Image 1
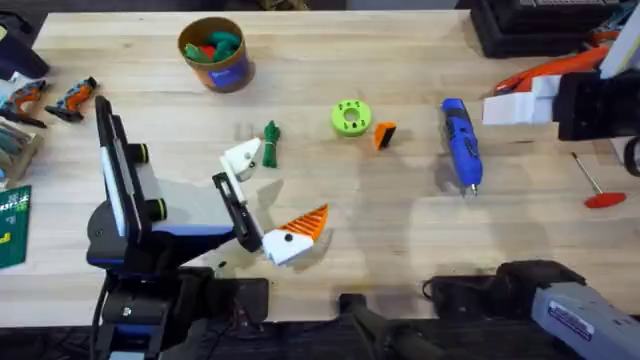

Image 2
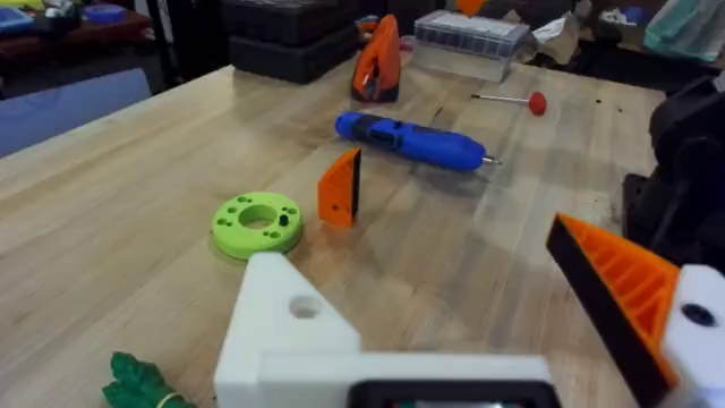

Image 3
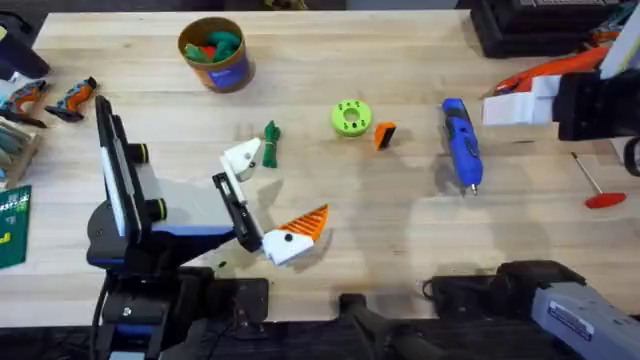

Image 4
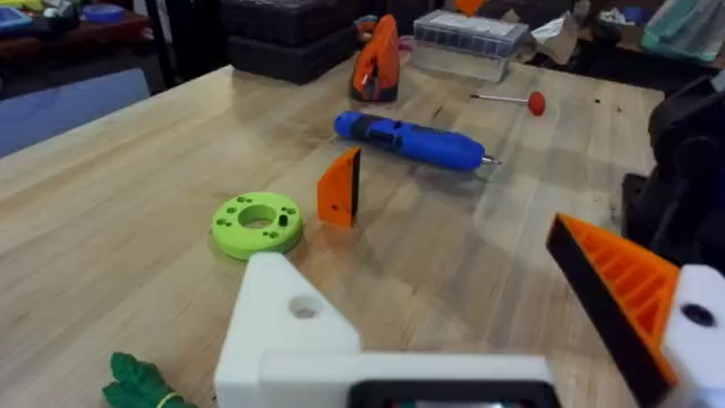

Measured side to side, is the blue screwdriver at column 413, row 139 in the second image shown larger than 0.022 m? yes
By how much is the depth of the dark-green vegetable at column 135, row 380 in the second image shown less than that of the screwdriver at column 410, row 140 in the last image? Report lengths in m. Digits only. 0.26
